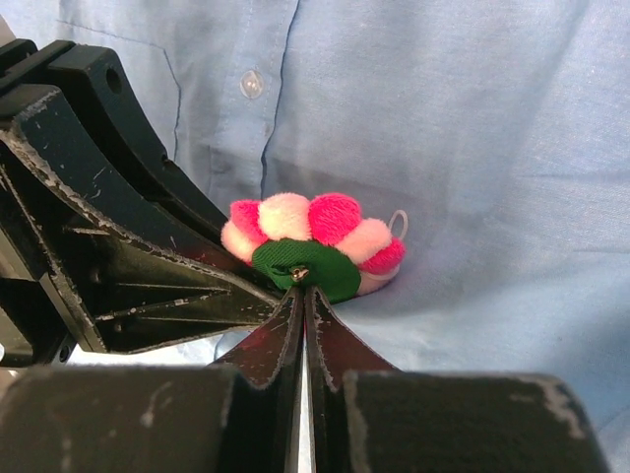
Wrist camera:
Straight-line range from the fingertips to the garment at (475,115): 9 centimeters.
